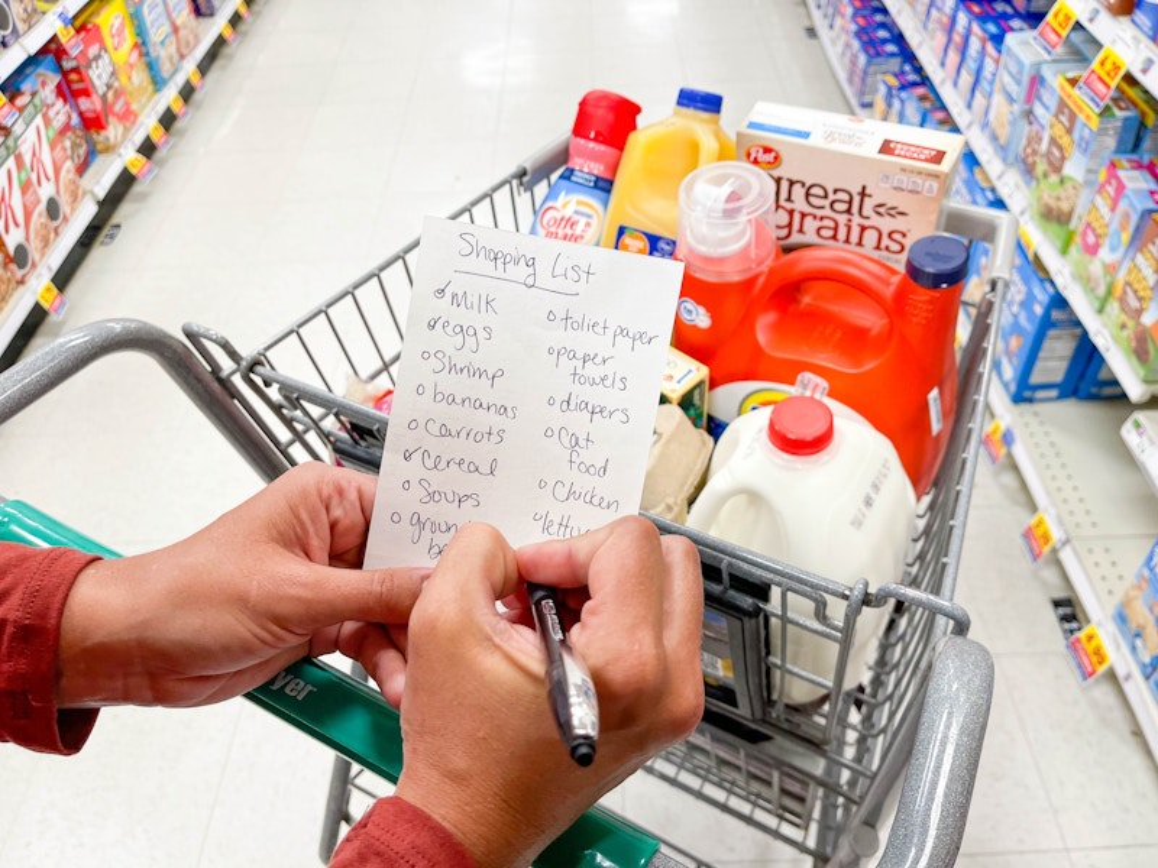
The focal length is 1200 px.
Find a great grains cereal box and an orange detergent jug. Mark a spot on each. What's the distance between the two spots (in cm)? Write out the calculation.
Great grains cereal box: at (851, 178), depth ≈ 103.4 cm
Orange detergent jug: at (864, 339), depth ≈ 97.8 cm
Gap in the image plane ≈ 14.3 cm
Depth gap = 103.4 − 97.8 = 5.6 cm
Total distance = √(gap in the image plane² + depth gap²) = √(14.3² + 5.6²) = 15.4 cm
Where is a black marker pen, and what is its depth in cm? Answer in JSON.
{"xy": [566, 680], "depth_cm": 59.8}
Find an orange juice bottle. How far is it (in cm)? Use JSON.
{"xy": [663, 174], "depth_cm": 108.2}
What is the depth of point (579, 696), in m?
0.590
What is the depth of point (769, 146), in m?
1.050
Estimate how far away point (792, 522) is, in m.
0.839
